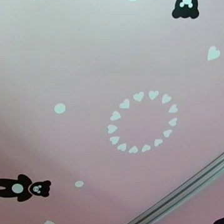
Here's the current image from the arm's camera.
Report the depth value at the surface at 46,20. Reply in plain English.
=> The range from the camera to the surface at 46,20 is 41.5 cm.
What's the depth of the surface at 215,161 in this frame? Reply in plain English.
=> The depth of the surface at 215,161 is 75.0 cm.
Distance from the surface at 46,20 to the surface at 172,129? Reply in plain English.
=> The distance of the surface at 172,129 from the surface at 46,20 is about 39.6 cm.
